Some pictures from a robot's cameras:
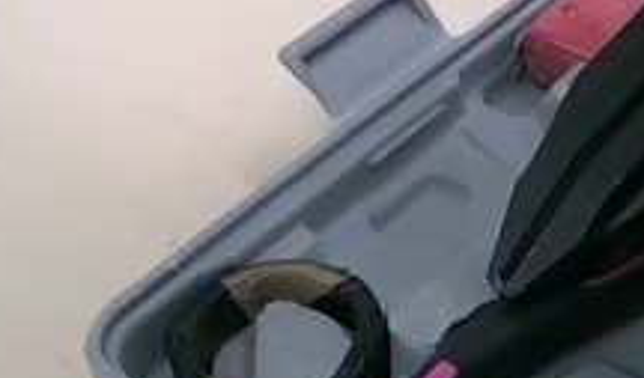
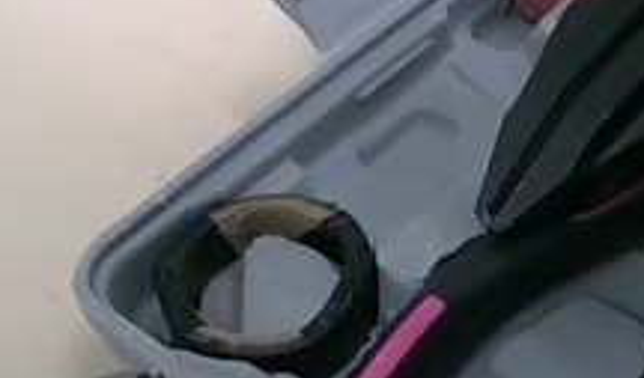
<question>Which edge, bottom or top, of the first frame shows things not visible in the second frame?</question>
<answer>top</answer>
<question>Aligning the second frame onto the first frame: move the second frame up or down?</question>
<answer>down</answer>
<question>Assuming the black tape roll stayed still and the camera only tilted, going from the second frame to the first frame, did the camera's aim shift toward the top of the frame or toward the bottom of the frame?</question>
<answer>toward the top of the frame</answer>
